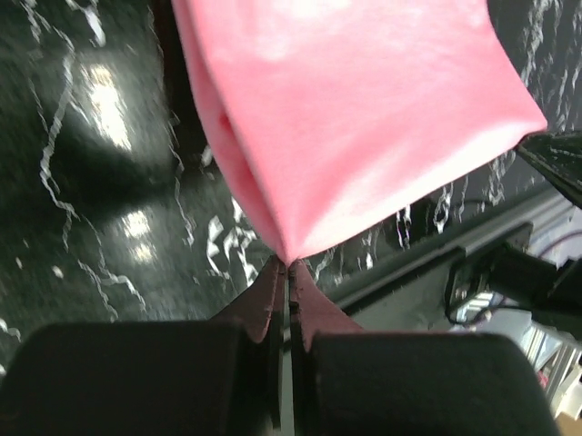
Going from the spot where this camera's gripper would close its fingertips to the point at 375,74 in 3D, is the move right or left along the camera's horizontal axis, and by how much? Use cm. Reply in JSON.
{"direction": "right", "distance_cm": 4.7}

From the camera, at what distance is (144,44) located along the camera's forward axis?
14.9 cm

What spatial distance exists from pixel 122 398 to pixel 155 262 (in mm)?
166

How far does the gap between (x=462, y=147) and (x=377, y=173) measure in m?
0.065

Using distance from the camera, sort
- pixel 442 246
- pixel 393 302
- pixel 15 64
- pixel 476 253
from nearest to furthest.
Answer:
1. pixel 15 64
2. pixel 393 302
3. pixel 442 246
4. pixel 476 253

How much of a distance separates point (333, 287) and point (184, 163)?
0.161 metres

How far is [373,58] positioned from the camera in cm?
19.6

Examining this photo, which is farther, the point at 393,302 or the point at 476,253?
the point at 476,253

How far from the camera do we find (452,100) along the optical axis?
211 mm

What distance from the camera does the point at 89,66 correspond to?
140 mm

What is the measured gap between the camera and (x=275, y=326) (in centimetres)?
7.9

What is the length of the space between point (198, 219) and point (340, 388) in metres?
0.172

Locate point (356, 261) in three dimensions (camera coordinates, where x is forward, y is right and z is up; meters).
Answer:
(0.291, 0.052, -0.033)

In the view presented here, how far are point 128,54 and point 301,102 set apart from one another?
0.255 feet

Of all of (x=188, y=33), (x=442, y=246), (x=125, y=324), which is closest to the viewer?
(x=125, y=324)

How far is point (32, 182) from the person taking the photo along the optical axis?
14.2cm

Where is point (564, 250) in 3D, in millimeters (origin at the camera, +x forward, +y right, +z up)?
(669, 519, -55)

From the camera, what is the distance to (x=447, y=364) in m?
0.032

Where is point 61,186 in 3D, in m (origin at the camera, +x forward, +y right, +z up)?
(0.148, -0.098, 0.015)

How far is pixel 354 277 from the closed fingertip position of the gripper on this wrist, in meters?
0.160

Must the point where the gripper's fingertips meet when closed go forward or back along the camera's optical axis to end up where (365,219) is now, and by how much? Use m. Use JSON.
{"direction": "forward", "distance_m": 0.020}

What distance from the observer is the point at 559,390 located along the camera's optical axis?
1131 mm

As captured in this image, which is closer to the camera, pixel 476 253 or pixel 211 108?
pixel 211 108

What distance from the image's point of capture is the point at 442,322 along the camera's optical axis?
0.432 meters

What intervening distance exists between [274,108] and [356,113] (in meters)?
0.046

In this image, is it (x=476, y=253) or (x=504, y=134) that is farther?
(x=476, y=253)

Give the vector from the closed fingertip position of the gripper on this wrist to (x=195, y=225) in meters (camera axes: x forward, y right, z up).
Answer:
(0.043, -0.051, 0.017)
